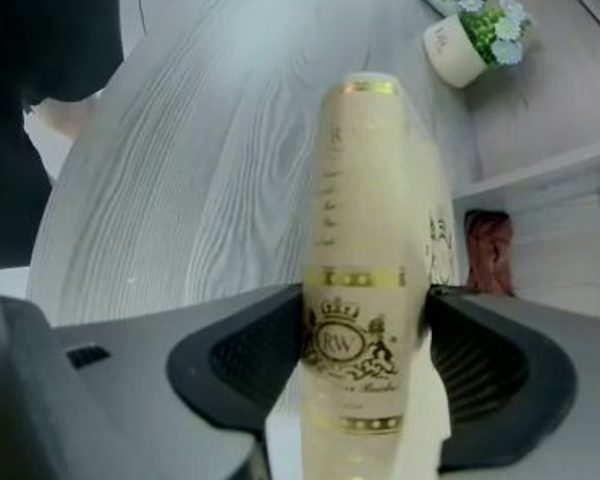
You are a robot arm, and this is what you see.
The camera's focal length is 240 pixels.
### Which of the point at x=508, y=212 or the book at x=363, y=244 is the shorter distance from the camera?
The book at x=363, y=244.

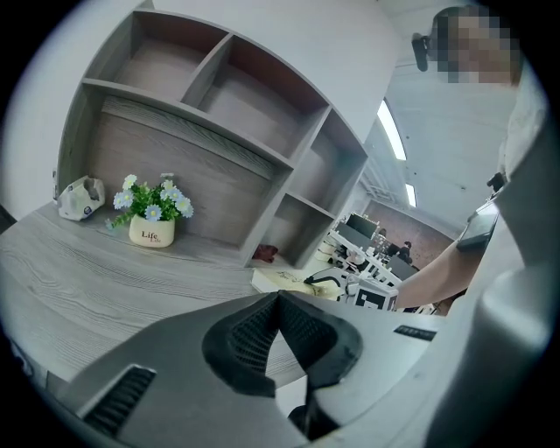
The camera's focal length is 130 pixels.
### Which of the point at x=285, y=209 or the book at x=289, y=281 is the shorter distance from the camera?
The book at x=289, y=281.

